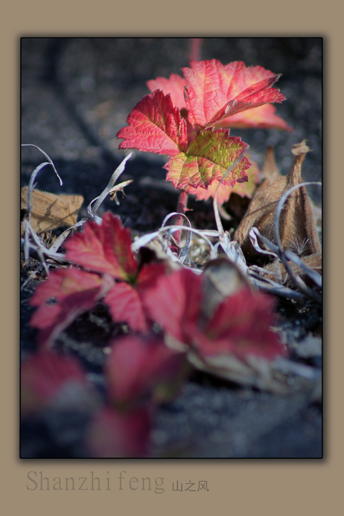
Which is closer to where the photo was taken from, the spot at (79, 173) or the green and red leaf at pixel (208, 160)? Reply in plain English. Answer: When the spot at (79, 173) and the green and red leaf at pixel (208, 160) are compared by distance to the camera, the closer is the green and red leaf at pixel (208, 160).
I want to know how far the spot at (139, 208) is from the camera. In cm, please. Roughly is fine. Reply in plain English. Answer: The z-distance from the camera to the spot at (139, 208) is 25 centimeters.
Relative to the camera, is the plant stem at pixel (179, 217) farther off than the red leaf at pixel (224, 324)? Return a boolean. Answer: True
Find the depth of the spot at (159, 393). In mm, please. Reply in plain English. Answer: From the viewpoint of this photo, the spot at (159, 393) is 154 millimeters away.
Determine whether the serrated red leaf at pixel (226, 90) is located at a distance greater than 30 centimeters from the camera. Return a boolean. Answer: False
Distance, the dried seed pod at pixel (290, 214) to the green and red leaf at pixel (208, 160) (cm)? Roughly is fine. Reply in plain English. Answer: distance from the dried seed pod at pixel (290, 214) to the green and red leaf at pixel (208, 160) is roughly 3 centimeters
